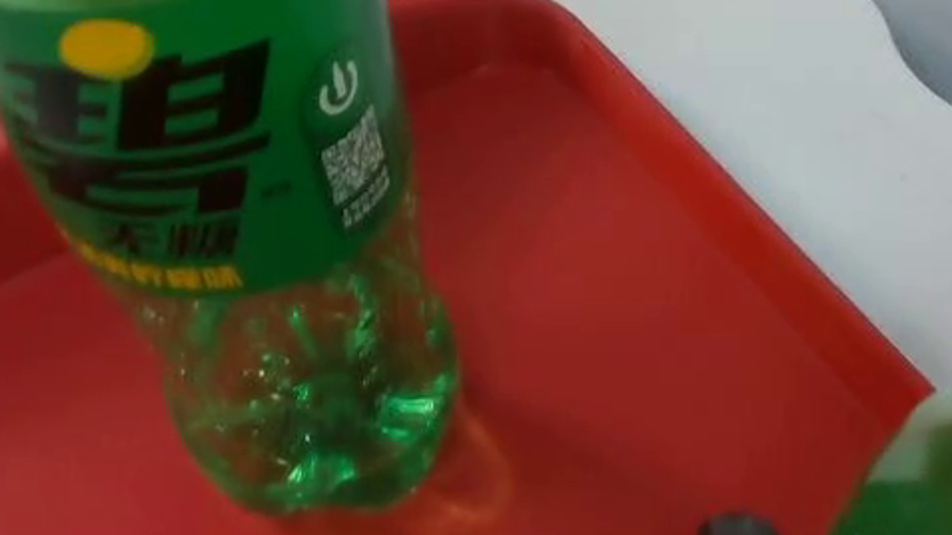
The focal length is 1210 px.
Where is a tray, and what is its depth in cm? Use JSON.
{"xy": [667, 370], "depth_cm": 28.7}
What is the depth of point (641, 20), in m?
0.366
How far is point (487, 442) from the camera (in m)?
0.276
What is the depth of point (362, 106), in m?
0.179
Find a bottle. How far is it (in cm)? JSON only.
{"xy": [184, 56], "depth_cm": 15.2}
